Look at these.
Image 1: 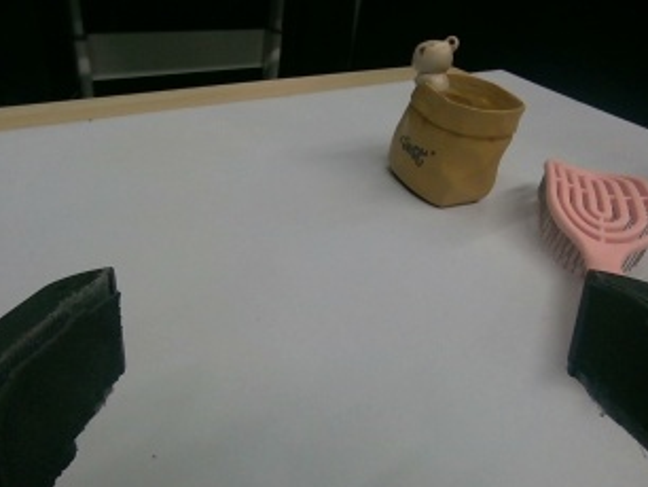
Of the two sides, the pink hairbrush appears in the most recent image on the right.
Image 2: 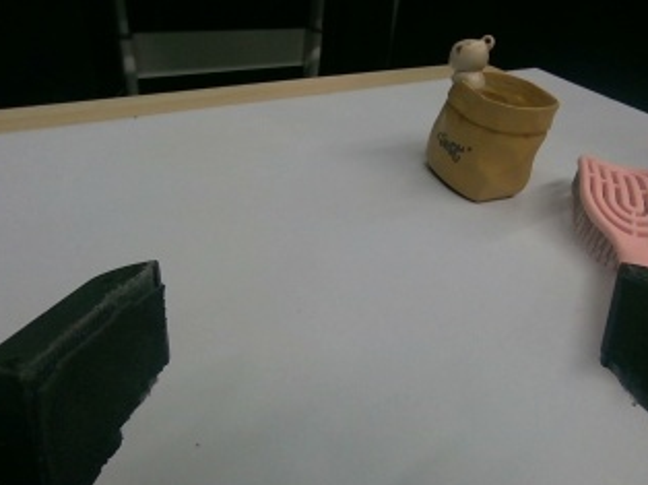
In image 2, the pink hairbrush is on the right.
